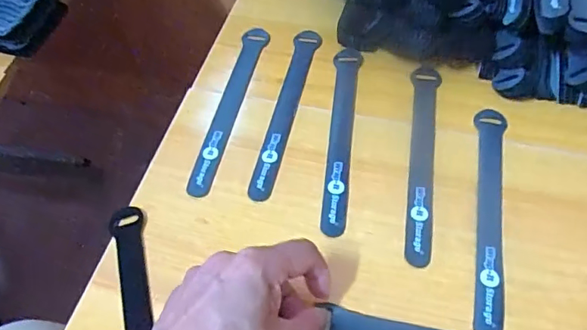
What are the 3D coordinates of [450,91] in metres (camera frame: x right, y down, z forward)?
(0.143, -0.067, 0.453)

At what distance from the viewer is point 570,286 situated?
34.0 cm

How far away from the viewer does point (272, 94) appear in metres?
0.47

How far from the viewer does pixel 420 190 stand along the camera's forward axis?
39.7cm

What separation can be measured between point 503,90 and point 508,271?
0.558 ft

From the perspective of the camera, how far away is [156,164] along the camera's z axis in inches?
16.67

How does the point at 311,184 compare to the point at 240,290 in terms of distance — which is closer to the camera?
the point at 240,290

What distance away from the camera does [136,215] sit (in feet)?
1.29

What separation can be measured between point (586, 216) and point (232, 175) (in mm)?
272

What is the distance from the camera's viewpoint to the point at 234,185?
40.9 centimetres

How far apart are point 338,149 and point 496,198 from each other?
13.2 cm

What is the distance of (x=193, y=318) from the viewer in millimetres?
268

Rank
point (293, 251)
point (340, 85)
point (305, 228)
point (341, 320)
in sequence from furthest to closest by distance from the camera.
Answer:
point (340, 85) → point (305, 228) → point (341, 320) → point (293, 251)

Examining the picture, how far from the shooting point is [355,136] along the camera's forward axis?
434 mm

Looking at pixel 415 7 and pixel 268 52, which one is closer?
pixel 415 7

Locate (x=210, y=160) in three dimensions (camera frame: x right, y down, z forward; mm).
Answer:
(-71, -4, 424)

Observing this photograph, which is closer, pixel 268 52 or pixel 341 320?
pixel 341 320

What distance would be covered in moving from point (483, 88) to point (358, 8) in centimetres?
13.5

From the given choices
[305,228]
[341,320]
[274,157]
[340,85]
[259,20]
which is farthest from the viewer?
[259,20]

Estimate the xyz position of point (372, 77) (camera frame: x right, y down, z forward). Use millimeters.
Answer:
(75, -83, 470)

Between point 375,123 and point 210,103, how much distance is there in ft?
0.50

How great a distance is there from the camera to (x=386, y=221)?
0.38 m
